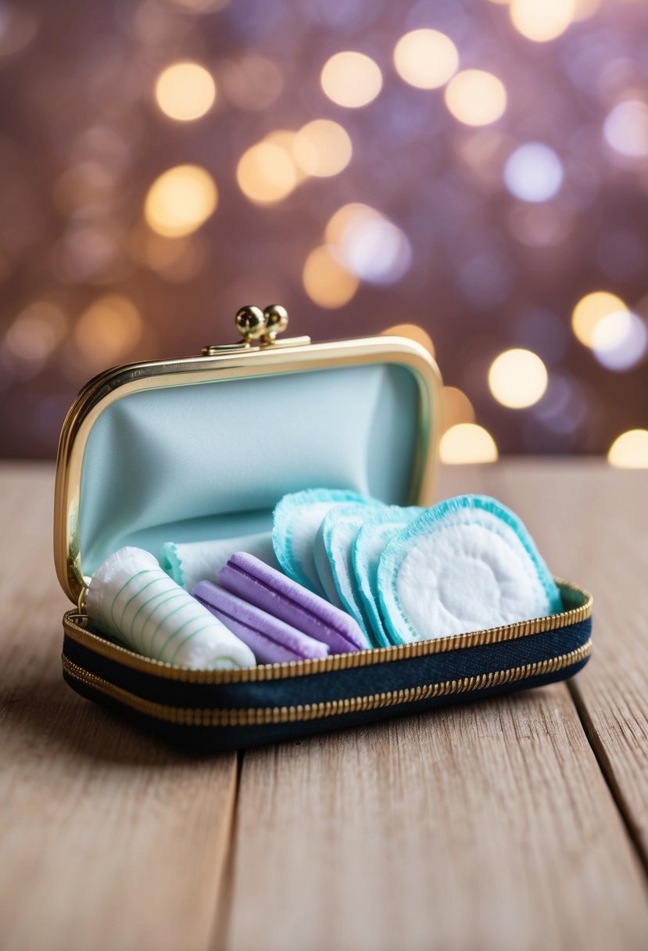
(1) Quick one: depth of the gold metal purse frame?
[A] 24.8cm
[B] 248.8cm
[C] 115.4cm
[D] 53.5cm
Solution: [D]
(2) The white cotton pad at (462,572) or point (216,812), which one's closer?
[A] point (216,812)
[B] the white cotton pad at (462,572)
Solution: [A]
(3) If I'm looking through this camera, how far away is the clutch purse at (233,489)?
[A] 118.9cm
[B] 81.1cm
[C] 55.3cm
Solution: [C]
(4) Tell me the distance from the viewpoint to point (80,543).
[A] 52.6cm
[B] 31.9cm
Solution: [A]
(5) please estimate depth for point (166,650)
[A] 46.6cm
[B] 26.0cm
[C] 149.7cm
[D] 83.5cm
Solution: [A]
(6) Estimate, in the real 3D scene, the distance from point (166,650) to the white cotton pad at (462,572).
[A] 10.1cm
[B] 3.5cm
[C] 5.9cm
[D] 17.2cm
Solution: [A]
(7) How far from the camera would you say point (344,540) is?
[A] 31.4cm
[B] 11.8cm
[C] 19.3cm
[D] 51.1cm
Solution: [D]
(8) Tell me how far it is between the gold metal purse frame at (228,370) and the clutch purse at (233,489).
[A] 4.3cm
[B] 6.4cm
Solution: [A]
